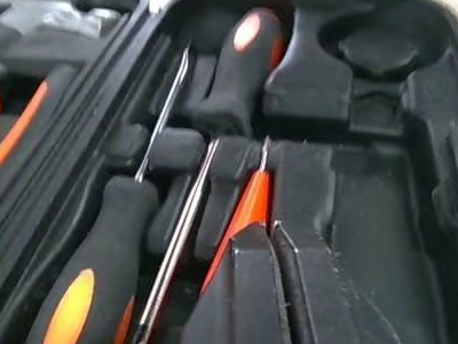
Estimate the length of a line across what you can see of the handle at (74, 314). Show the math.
Actual size ≈ 2.4 cm
Endpoints: (42, 304), (126, 332)
Apparent size = sqrt((126 - 42)^2 + (332 - 304)^2) = 89 px
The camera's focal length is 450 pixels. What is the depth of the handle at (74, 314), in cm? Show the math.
Depth = focal length * actual size / apparent size = 450 * 2.4 / 89 = 12.1 cm
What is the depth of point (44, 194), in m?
0.14
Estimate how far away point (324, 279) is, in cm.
6.8
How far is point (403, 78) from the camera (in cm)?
19.9
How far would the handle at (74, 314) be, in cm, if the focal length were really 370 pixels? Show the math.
Depth = focal length * actual size / apparent size = 370 * 2.4 / 89 = 10.0 cm
